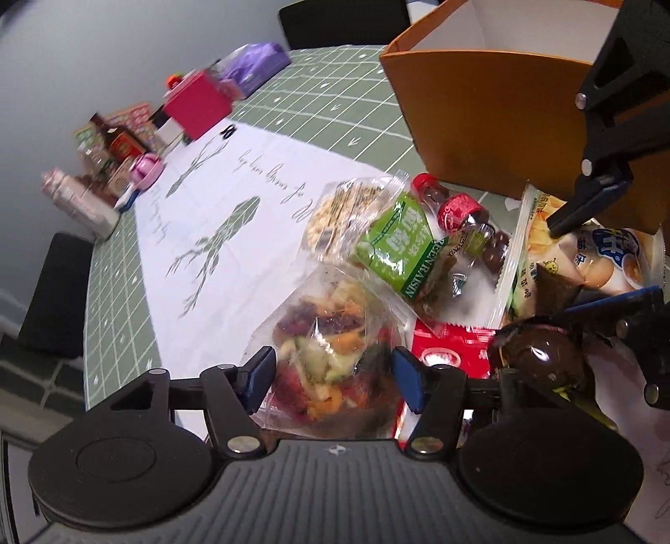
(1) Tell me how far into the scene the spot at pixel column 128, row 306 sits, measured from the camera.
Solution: roughly 39.4 centimetres
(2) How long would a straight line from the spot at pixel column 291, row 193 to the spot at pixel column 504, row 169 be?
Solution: roughly 21.3 centimetres
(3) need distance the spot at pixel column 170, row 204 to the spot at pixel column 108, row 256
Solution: roughly 24.8 centimetres
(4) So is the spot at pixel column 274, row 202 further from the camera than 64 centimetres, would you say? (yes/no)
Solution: no
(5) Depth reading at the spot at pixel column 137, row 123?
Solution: roughly 71.0 centimetres
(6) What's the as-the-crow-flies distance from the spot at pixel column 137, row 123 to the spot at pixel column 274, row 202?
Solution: roughly 76.1 centimetres
